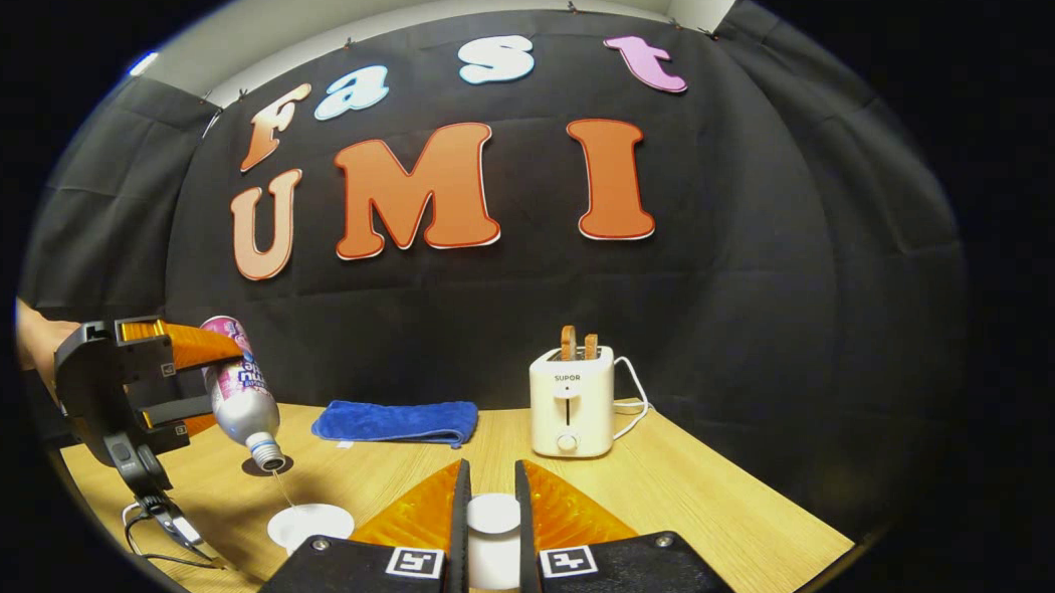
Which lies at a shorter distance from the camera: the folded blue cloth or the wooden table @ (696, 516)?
The wooden table.

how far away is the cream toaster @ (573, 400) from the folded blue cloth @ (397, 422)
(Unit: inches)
14.6 inches.

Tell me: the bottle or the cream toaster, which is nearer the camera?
The bottle.

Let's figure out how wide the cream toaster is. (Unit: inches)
4.6 inches.

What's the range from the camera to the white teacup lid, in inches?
4.0 inches.

